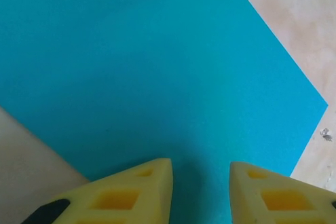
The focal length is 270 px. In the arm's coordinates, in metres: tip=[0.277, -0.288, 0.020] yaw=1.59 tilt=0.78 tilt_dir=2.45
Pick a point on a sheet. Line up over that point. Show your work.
Sheet: at (136, 47)
Spot straight below the gripper: (189, 169)
Gap right in the image ~ -0.022 m
Gap up in the image ~ 0.043 m
Image right, in the arm's axes = (cos(yaw), sin(yaw)) = (cos(1.59), sin(1.59)) = (-0.019, 1.000)
Image up, in the arm's axes = (-sin(yaw), cos(yaw)) = (-1.000, -0.019)
Move = gap right * image right + gap up * image up = -0.022 * (-0.019, 1.000) + 0.043 * (-1.000, -0.019) = (-0.043, -0.023) m
New position = tip + move = (0.277, -0.288) + (-0.043, -0.023) = (0.234, -0.311) m
Length of the move = sqrt((-0.043)**2 + (-0.023)**2) = 0.049 m
Lined up before the move (within 0.02 m)? 0.049 >= 0.02, so no
